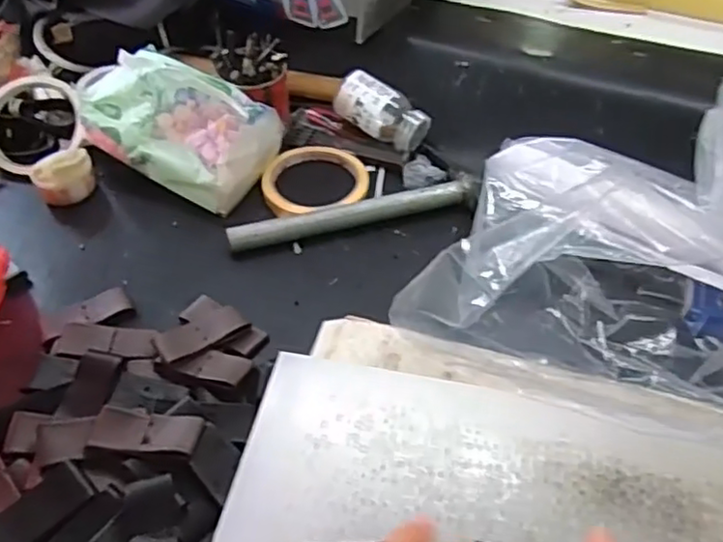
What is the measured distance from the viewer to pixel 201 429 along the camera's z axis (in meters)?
0.41

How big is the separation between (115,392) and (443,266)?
22.3 cm

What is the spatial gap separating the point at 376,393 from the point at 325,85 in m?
0.37

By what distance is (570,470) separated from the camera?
0.37 metres

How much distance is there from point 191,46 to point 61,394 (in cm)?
40.4

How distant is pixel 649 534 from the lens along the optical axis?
0.35 m

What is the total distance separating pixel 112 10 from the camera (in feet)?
2.05

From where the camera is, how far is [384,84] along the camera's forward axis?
0.60 meters

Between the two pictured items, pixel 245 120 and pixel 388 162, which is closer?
pixel 245 120

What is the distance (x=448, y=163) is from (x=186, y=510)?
365 millimetres

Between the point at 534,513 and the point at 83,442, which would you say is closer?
the point at 534,513

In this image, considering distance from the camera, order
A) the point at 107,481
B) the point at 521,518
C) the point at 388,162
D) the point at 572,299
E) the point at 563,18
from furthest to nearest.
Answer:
the point at 563,18 → the point at 388,162 → the point at 572,299 → the point at 107,481 → the point at 521,518

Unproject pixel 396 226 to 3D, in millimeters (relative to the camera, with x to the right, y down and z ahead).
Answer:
(31, -39, 564)

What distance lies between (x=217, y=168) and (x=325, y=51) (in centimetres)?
20.2

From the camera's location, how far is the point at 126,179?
0.59 meters

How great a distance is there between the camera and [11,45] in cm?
65.7

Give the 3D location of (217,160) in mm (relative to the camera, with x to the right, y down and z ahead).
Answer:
(-115, -90, 534)

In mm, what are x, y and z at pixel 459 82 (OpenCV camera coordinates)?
(97, -186, 627)

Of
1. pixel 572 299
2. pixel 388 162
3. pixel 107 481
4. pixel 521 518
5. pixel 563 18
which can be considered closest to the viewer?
pixel 521 518

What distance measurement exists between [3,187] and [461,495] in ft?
1.57

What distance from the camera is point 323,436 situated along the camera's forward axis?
0.38 meters

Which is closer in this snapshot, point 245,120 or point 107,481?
point 107,481

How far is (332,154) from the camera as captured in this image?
62.2 centimetres
